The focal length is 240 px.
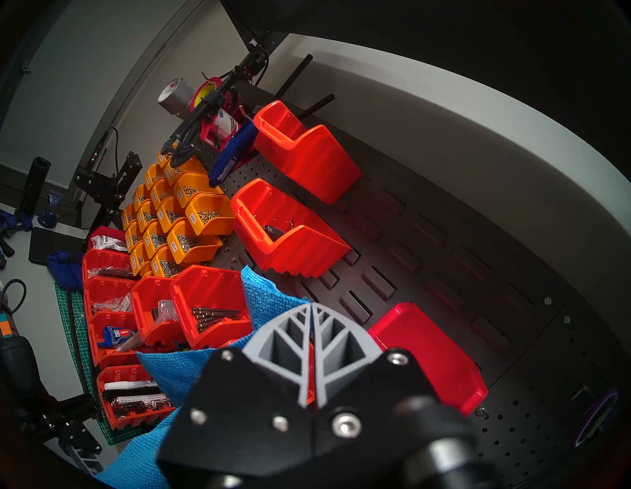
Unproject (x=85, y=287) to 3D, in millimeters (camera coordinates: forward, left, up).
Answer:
(464, 515, -103)

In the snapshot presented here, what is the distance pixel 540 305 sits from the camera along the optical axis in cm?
24.2

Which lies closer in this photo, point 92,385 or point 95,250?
point 92,385

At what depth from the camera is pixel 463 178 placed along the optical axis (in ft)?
1.392

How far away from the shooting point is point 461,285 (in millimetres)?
293

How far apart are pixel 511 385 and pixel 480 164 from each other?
37.3 cm

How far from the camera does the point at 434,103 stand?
48.0cm

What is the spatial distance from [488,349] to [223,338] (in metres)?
0.332

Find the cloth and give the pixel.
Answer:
(269, 303)

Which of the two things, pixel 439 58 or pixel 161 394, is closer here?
pixel 439 58

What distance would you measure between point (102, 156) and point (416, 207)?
240.0 centimetres

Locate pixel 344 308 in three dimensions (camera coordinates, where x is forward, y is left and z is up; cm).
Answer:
(36.1, -5.0, -10.1)

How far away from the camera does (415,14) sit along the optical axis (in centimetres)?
26.3

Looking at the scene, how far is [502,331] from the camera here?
0.257 metres

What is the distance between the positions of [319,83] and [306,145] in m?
0.511

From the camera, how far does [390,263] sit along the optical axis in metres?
0.343

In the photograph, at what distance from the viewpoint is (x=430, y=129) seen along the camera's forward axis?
47.3 centimetres
